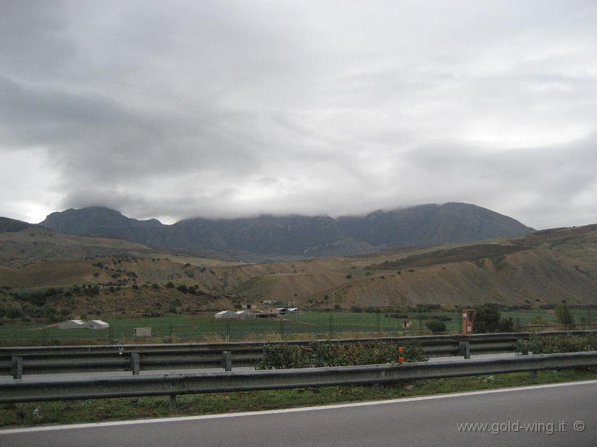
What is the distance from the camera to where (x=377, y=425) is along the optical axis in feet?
24.9

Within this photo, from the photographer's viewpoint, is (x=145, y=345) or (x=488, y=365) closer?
(x=488, y=365)

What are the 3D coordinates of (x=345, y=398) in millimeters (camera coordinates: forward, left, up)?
(9609, -836, -3125)

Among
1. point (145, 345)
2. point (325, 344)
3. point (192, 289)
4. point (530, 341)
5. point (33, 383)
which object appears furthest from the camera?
point (192, 289)

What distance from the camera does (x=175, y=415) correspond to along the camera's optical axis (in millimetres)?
8344

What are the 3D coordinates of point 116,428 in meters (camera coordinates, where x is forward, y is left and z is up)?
(7.44, 2.51, -2.83)

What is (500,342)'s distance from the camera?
68.6 feet

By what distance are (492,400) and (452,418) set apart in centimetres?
168

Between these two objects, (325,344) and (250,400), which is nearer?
(250,400)

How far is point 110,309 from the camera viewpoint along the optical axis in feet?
189

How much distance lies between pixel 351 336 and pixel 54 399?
19607 millimetres

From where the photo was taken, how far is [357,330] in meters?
34.2

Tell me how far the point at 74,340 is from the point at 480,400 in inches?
904

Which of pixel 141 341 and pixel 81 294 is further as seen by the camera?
pixel 81 294

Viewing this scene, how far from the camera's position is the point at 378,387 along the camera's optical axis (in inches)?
398

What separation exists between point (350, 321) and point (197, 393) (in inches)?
1504

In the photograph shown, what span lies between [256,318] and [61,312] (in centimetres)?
1927

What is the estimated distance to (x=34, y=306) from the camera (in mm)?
52781

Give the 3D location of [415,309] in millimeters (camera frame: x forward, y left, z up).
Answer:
(71250, -15512, -11328)

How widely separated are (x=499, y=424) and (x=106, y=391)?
5.81 m

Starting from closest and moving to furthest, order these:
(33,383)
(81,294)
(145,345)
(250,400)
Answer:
(33,383)
(250,400)
(145,345)
(81,294)

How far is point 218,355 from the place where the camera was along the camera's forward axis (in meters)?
16.9

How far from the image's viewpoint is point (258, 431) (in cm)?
722
